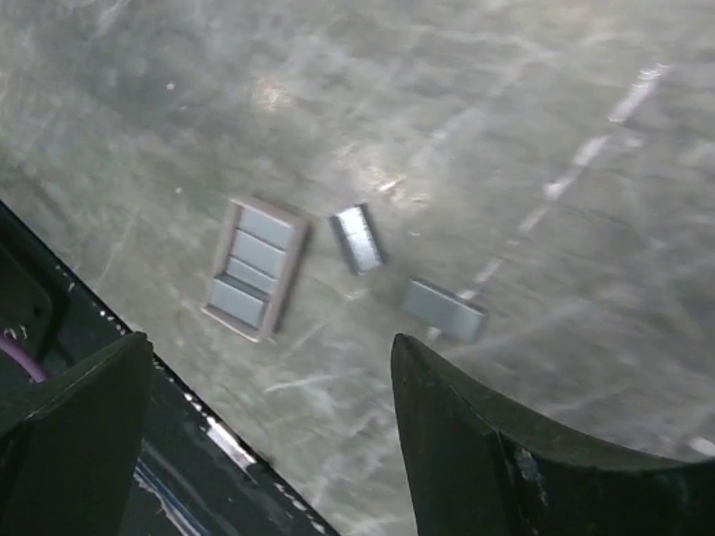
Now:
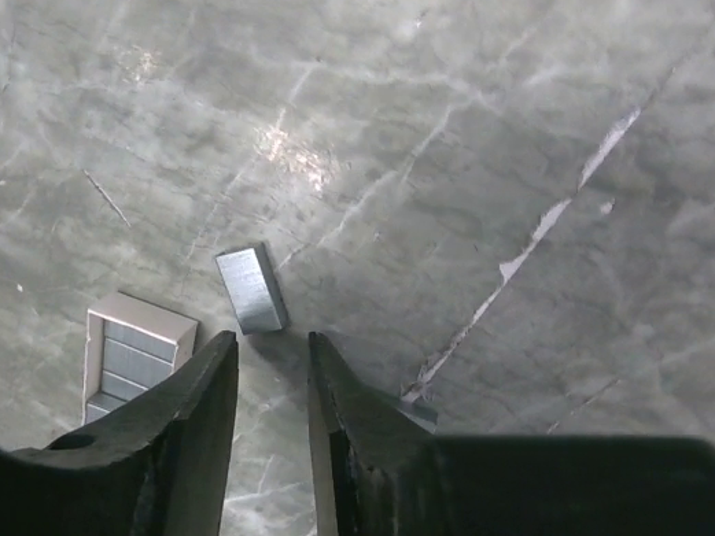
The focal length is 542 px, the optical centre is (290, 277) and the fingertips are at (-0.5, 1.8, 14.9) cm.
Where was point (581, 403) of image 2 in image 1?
[603, 307]
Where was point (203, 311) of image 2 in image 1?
[313, 214]
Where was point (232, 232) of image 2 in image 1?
[346, 154]
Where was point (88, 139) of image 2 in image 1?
[252, 77]
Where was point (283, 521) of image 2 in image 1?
[348, 402]
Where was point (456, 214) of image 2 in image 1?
[516, 143]
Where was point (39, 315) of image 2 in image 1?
[187, 213]
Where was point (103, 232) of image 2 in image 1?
[249, 148]
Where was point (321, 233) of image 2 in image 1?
[412, 155]
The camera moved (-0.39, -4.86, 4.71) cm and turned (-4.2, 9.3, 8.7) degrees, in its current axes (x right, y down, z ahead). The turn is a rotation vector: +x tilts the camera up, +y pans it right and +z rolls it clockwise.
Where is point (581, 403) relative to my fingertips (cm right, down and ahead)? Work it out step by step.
Match in image 1: (603, 307)
Lens distortion: small
With the camera's turn undone = (603, 307) rotated by (4.2, -9.3, -8.7) degrees = (493, 229)
Parallax in y = 229 - 403 = -174 px
Pixels from centre = 229 - 277 = -48 px
Depth = (focal length * move down - pixels from centre * move ahead) / parallax = (542 * (-4.86) - (-48) * 4.71) / (-174) = (-2634.12 - (-226.08)) / (-174) = -2408.04 / (-174) = 13.8 cm
Right of the camera = (x - centre x) * depth / focal length = (581 - 290) * 13.8 / 542 = 7.4 cm
Down from the camera = (y - centre y) * depth / focal length = (403 - 277) * 13.8 / 542 = 3.2 cm
From the fingertips = (right, down, depth) - fingertips = (7.4, 3.2, 13.8) - (-0.5, 1.8, 14.9) = (7.9, 1.4, -1.1) cm
Between the fingers? no
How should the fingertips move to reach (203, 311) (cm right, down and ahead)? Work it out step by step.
Match in image 1: (313, 214)
Lens distortion: small
With the camera's turn undone = (313, 214) rotated by (4.2, -9.3, -8.7) degrees = (212, 177)
Parallax in y = 177 - 311 = -134 px
Pixels from centre = 177 - 277 = -100 px
Depth = (focal length * move down - pixels from centre * move ahead) / parallax = (542 * (-4.86) - (-100) * 4.71) / (-134) = (-2634.12 - (-471)) / (-134) = -2163.12 / (-134) = 16.1 cm
Right of the camera = (x - centre x) * depth / focal length = (203 - 290) * 16.1 / 542 = -2.6 cm
Down from the camera = (y - centre y) * depth / focal length = (311 - 277) * 16.1 / 542 = 1.0 cm
From the fingertips = (right, down, depth) - fingertips = (-2.6, 1.0, 16.1) - (-0.5, 1.8, 14.9) = (-2.1, -0.8, 1.2) cm
Between the fingers? maybe
